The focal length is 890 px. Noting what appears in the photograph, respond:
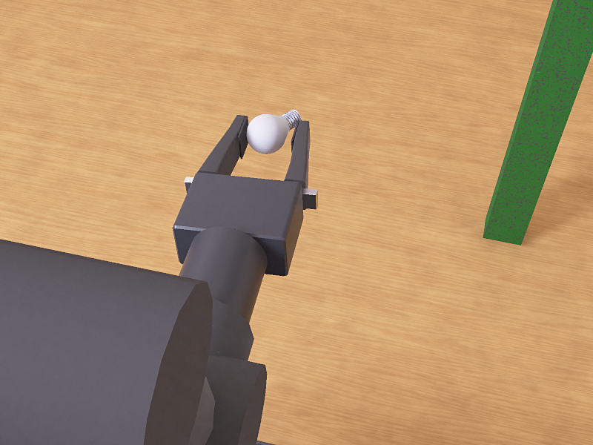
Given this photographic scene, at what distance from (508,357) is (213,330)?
1.21m

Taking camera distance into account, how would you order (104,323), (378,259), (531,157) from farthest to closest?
(378,259) → (531,157) → (104,323)

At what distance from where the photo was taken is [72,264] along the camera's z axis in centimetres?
32.3

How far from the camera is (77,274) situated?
0.32 m

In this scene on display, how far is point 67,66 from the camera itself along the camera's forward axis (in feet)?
6.88

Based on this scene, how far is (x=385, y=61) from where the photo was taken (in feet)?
7.03

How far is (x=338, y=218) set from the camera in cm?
183.1

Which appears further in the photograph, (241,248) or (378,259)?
(378,259)

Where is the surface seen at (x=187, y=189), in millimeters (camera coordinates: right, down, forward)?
(-81, -25, 665)

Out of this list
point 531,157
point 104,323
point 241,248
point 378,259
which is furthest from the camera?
point 378,259

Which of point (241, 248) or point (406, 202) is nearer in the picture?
point (241, 248)

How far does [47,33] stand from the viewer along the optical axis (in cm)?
217.0

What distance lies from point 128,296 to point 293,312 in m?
1.38

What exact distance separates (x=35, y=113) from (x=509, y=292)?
1.10m

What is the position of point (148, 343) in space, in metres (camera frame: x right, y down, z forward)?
(-0.049, 0.040, 0.296)

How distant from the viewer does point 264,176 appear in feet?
6.23

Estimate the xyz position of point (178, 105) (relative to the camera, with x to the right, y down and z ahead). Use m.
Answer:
(-0.269, -0.266, 2.026)

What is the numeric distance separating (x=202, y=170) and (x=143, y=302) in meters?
0.36

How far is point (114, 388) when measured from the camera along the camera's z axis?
0.29 meters

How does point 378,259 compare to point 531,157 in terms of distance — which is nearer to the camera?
point 531,157

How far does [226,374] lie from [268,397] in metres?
1.10

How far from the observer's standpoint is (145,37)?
7.127 ft

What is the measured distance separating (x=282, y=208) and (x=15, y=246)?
30.0cm
